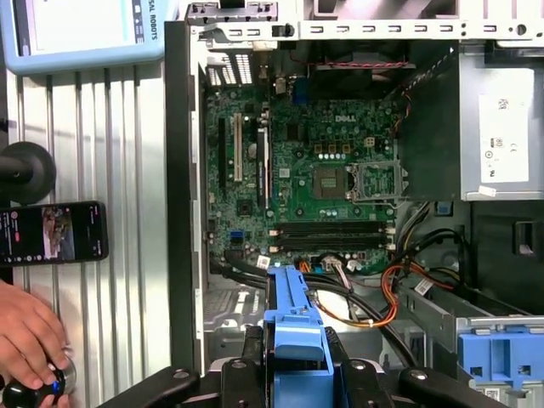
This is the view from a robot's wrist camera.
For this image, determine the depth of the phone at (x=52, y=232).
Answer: 0.442m
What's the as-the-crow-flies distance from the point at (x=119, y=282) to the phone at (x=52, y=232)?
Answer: 0.110m
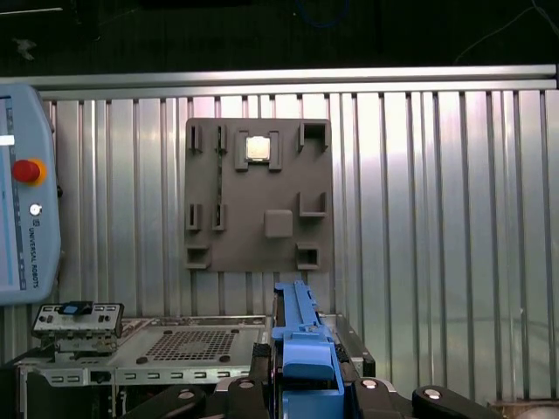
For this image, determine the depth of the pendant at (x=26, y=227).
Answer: 0.454m
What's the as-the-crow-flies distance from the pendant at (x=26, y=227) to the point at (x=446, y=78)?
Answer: 0.623m
